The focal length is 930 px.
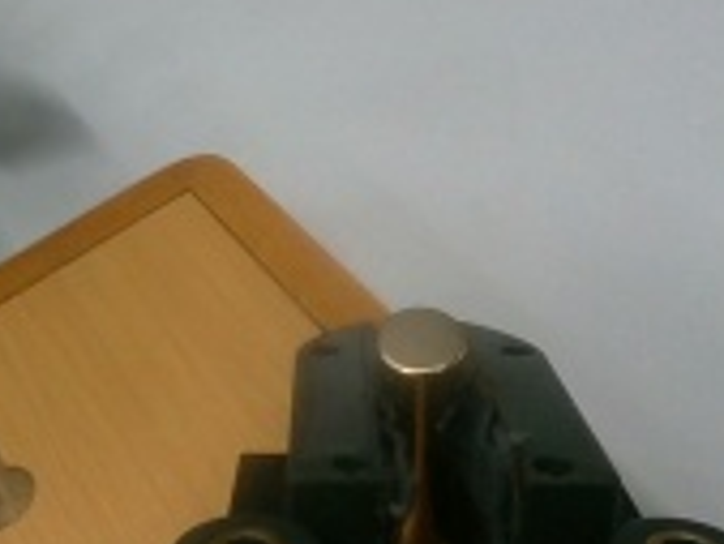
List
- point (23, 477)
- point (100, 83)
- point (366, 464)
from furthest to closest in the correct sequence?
point (100, 83)
point (23, 477)
point (366, 464)

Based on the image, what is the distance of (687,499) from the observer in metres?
0.131

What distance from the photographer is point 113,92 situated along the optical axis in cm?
21.7

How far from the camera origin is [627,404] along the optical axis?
142mm

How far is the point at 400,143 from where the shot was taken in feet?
0.623

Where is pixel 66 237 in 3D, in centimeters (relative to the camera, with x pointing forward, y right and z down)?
(15.4, -4.9, -0.6)

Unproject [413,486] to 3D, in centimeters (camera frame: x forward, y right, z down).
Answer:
(8.7, 0.5, 2.0)

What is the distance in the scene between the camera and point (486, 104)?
194 millimetres

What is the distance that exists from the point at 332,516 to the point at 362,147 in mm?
126

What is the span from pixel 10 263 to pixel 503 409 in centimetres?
10.2

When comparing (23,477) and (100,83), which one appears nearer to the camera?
(23,477)

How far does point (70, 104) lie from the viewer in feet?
0.710

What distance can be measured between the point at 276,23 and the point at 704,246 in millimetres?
114

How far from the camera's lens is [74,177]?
0.651 ft

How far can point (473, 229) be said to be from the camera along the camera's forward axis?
0.172m

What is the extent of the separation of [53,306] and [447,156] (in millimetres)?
82

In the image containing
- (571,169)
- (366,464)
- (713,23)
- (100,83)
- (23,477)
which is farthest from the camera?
(100,83)

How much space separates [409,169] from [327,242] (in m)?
0.023

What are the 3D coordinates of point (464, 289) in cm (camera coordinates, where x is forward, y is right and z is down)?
(16.2, 1.7, 0.3)

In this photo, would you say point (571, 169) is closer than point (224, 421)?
No

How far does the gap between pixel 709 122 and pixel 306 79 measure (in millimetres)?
83

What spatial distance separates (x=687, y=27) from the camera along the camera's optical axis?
0.200 m

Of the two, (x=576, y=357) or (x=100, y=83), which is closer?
(x=576, y=357)
